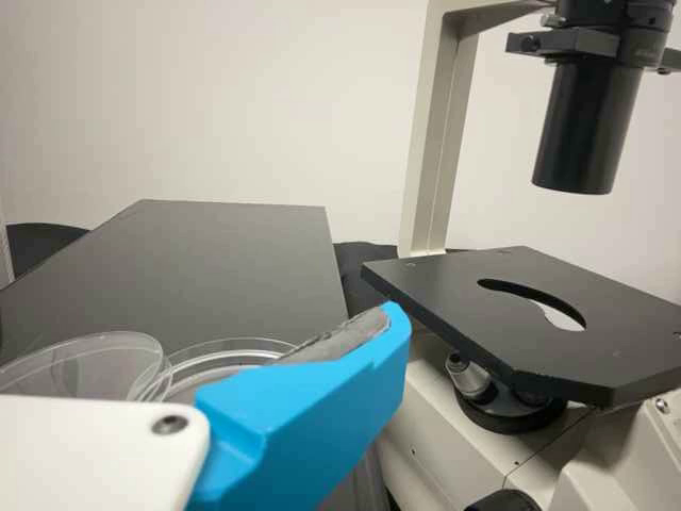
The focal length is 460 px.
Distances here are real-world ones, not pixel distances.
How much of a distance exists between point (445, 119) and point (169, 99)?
764 millimetres

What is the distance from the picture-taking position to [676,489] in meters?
0.21

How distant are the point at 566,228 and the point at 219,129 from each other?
2.683 feet

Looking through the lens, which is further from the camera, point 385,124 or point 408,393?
point 385,124

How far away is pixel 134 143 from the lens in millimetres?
1006

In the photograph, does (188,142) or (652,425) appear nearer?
(652,425)

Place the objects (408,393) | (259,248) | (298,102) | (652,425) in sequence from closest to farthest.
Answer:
1. (652,425)
2. (408,393)
3. (259,248)
4. (298,102)

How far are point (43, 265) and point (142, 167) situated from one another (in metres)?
0.68

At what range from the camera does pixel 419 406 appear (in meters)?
0.36

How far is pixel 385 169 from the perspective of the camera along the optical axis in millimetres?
1037

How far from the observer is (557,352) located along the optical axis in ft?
0.81

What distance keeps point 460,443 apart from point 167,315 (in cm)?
21.9

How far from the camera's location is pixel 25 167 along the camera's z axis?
102.1 cm

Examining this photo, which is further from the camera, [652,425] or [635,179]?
[635,179]

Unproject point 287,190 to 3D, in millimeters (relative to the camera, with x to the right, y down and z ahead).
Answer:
(-110, -151, 1048)

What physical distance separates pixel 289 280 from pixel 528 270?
0.19 m

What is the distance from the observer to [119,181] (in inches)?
40.68

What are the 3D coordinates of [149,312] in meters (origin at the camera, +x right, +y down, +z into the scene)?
(-0.131, 0.039, 0.326)

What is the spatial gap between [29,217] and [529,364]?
115.5cm

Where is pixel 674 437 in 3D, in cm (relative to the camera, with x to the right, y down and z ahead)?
(15.3, 8.2, 21.1)

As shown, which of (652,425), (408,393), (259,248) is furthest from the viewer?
(259,248)

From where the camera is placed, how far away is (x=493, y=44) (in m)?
0.96

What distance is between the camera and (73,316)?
316 mm
